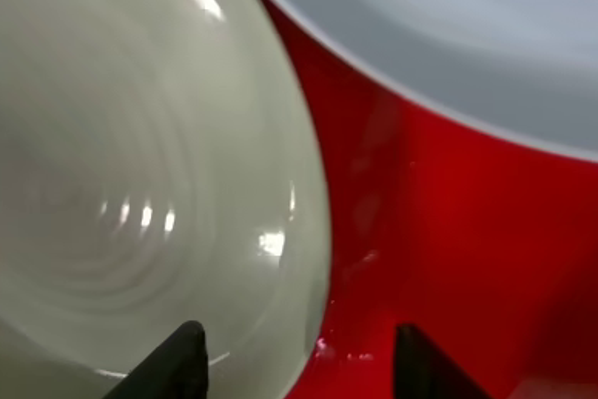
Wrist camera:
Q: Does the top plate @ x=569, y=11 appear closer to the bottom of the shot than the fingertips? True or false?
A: False.
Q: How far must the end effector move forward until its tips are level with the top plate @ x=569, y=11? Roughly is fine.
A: Around 2 cm forward.
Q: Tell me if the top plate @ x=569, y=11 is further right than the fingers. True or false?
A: true
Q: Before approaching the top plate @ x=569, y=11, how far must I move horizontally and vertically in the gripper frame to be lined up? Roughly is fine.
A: Go 5 cm right and 6 cm up.
